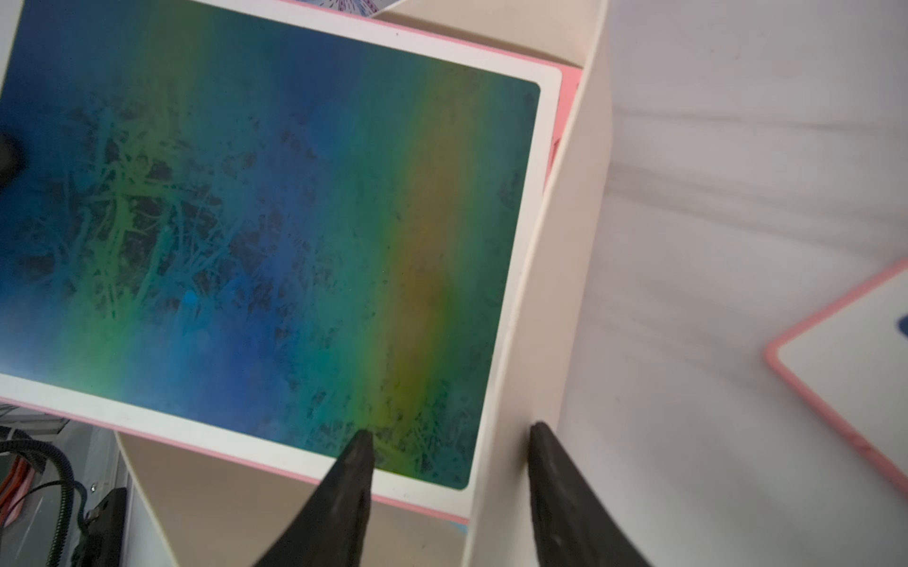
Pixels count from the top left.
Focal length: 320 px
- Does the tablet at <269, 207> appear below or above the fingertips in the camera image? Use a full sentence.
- The tablet at <269, 207> appears above the fingertips in the camera image.
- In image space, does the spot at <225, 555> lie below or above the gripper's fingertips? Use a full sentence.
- The spot at <225, 555> appears below the gripper's fingertips in the image.
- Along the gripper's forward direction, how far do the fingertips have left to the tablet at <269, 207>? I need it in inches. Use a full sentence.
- The axial distance from the jaws to the tablet at <269, 207> is 2.4 in.
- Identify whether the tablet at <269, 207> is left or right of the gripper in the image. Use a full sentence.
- Compared with the jaws, the tablet at <269, 207> is off to the left.
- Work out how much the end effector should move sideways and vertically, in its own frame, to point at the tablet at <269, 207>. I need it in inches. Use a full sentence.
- To line the gripper up with the tablet at <269, 207> in its own frame, it should move 2.8 in left and 2.1 in up.
